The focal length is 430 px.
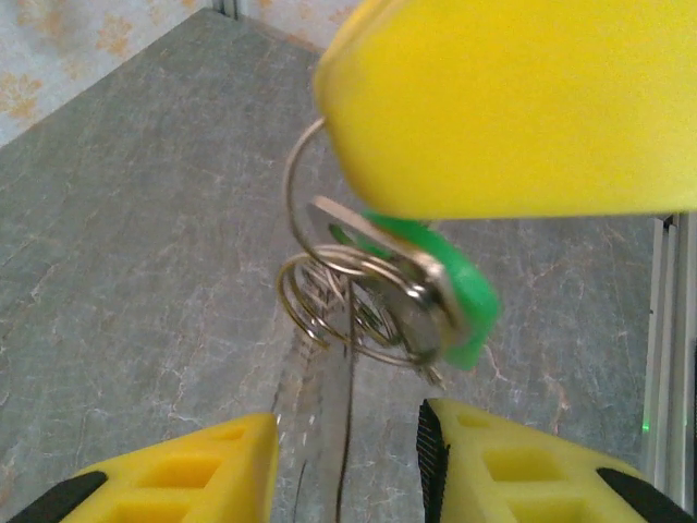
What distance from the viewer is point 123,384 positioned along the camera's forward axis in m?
0.348

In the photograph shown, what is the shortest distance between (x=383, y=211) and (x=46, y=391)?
0.393 meters

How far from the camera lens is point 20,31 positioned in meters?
0.422

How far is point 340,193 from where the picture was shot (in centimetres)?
49.0

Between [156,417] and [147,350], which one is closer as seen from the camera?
[156,417]

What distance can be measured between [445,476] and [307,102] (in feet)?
1.812

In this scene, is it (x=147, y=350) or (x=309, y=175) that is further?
(x=309, y=175)

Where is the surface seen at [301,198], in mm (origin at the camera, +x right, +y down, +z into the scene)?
(-47, -71, 477)

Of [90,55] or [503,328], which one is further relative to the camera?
[90,55]

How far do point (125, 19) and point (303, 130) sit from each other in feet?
0.849

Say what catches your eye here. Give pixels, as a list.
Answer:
- wire keyring [327, 316]
- green key [466, 303]

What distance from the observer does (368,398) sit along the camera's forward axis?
37.2cm

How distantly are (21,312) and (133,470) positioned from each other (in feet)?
1.272

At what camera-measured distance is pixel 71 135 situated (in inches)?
18.70

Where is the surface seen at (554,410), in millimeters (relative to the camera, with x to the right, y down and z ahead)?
(195, 136, 391)

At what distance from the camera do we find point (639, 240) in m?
0.522

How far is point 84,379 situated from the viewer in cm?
34.6

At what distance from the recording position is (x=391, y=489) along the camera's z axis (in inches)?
13.26
